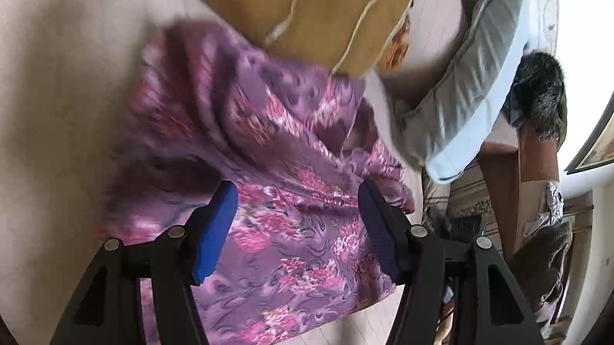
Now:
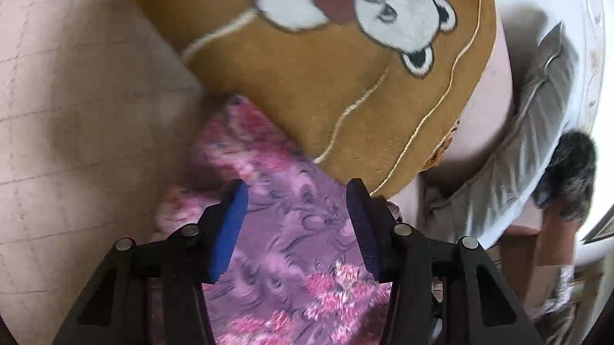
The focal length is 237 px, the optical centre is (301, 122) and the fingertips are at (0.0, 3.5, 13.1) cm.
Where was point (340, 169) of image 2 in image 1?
[300, 39]
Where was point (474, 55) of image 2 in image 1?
out of view
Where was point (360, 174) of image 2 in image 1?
[320, 46]
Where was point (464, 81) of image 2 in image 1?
out of view
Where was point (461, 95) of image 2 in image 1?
out of view
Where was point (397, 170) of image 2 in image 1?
[354, 46]
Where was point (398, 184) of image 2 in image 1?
[359, 62]
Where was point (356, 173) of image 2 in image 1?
[315, 45]
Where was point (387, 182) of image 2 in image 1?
[347, 57]
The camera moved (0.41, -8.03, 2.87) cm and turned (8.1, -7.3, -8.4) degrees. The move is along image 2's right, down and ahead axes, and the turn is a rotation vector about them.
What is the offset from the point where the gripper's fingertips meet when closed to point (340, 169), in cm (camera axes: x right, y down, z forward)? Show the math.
Same point in image 1: (300, 39)
Lens distortion: small
Corrected for the turn = (300, 39) rotated by (-8.1, 7.3, 8.4) degrees = (339, 77)
Parallax in y = 77 - 169 = -92 px
Pixels from centre = 77 - 122 = -45 px
Depth = (focal length * move down - pixels from centre * move ahead) / parallax = (237 * (-8.03) - (-45) * 2.87) / (-92) = (-1903.11 - (-129.15)) / (-92) = -1773.96 / (-92) = 19.3 cm
Right of the camera = (x - centre x) * depth / focal length = (340 - 301) * 19.3 / 237 = 3.2 cm
Down from the camera = (y - centre y) * depth / focal length = (169 - 122) * 19.3 / 237 = 3.8 cm
Offset = (right, down, depth) - fingertips = (3.2, 3.8, 19.3) - (0.0, 3.5, 13.1) = (3.2, 0.3, 6.2) cm
Is that point where the fingertips would close? no
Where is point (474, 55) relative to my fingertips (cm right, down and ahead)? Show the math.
Same point in image 1: out of view, so can't triangulate
Depth by eye ~ 20.3 cm
Right of the camera ~ 19.2 cm
Down from the camera ~ -7.4 cm
Offset = (right, down, depth) - fingertips = (19.2, -7.4, 20.3) - (0.0, 3.5, 13.1) = (19.2, -10.9, 7.2) cm
Is that point where the fingertips would close? no
